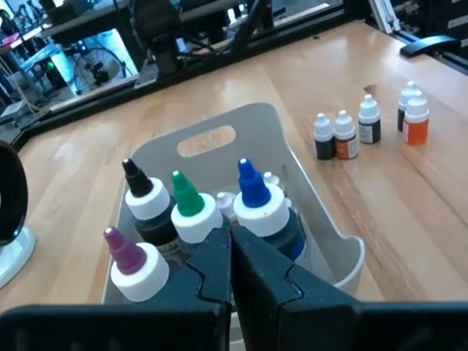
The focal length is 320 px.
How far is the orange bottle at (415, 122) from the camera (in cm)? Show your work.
Actual size ≈ 4.8 cm
Edge pixels: (414, 145), (418, 91)
Size in pixels = √((418 - 414)² + (145 - 91)²) = 54 px
Depth = focal length · actual size / size in pixels = 320 · 4.8 / 54 = 28.4 cm
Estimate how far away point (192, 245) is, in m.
0.177
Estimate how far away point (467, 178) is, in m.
0.244
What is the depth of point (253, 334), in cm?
7.9
